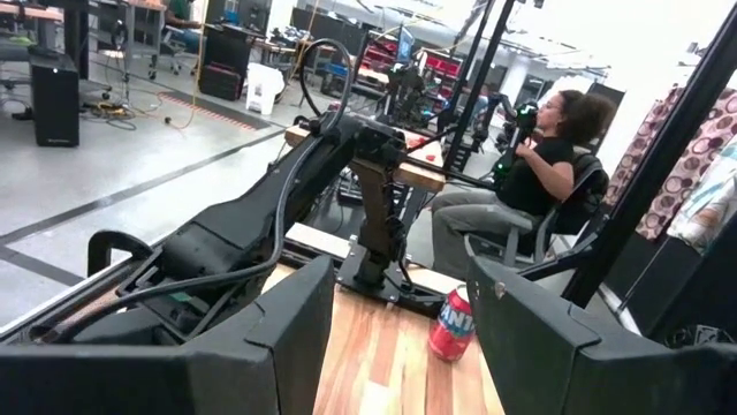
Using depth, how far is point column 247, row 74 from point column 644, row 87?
5.044 m
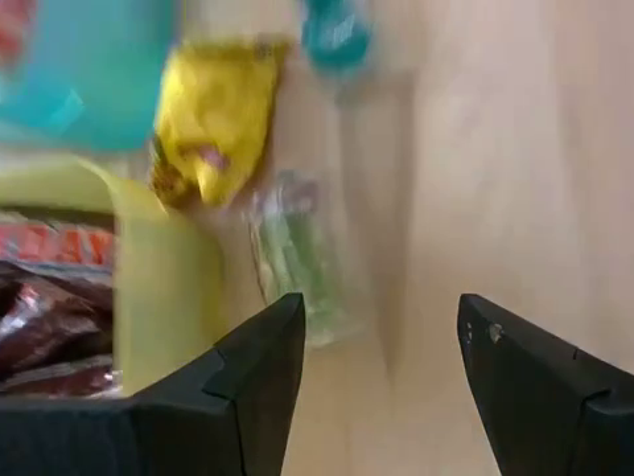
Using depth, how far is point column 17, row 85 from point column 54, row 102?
0.017 m
